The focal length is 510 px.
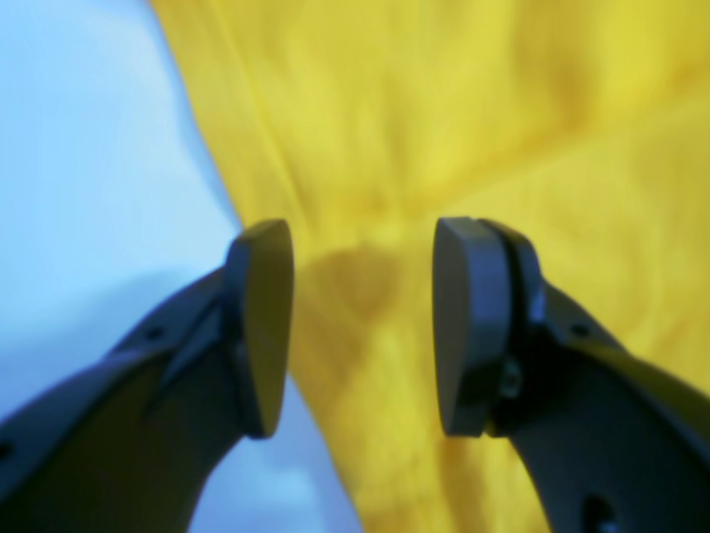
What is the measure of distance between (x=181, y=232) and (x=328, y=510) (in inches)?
4.32

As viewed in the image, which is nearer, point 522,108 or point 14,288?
point 522,108

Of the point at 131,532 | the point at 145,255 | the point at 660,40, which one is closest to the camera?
the point at 131,532

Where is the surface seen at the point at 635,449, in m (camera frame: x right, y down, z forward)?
(0.037, 0.024, 0.064)

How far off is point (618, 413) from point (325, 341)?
0.11m

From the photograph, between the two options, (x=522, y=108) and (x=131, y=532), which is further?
(x=522, y=108)

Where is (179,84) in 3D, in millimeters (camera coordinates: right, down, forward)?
(-57, -59, 170)

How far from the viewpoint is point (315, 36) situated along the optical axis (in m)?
0.15

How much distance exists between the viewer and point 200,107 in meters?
0.17

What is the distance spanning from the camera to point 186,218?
0.575 feet

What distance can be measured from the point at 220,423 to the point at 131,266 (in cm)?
11.0

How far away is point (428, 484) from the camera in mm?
160

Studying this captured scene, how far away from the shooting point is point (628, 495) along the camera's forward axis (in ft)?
0.21

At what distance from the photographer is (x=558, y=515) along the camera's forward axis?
8.3cm

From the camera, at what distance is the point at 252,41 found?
160mm

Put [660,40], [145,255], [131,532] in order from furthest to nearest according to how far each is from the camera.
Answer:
[145,255] → [660,40] → [131,532]

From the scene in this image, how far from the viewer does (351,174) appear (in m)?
0.16

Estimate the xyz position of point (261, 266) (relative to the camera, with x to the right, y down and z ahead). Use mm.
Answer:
(-18, 0, 98)

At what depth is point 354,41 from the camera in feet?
0.50

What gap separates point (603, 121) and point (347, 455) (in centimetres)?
12.8

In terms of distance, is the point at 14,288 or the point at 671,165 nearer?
the point at 671,165

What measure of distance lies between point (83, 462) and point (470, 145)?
0.12 m

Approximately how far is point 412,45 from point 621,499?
12.7 cm
